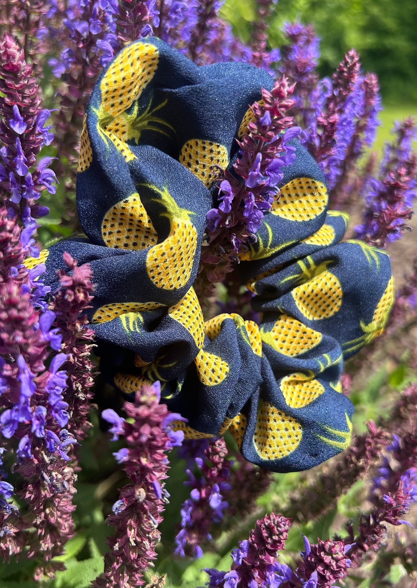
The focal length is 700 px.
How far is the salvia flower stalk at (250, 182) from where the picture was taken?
approx. 169 mm
